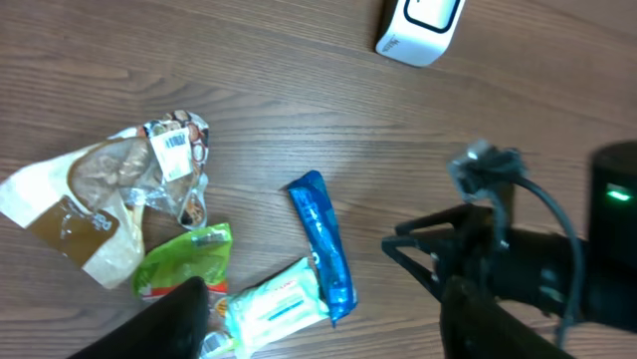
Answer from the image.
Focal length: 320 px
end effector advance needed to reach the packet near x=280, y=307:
22.2cm
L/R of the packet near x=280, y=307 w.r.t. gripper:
left
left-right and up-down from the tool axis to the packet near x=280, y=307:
left: 5.0cm, down: 24.8cm
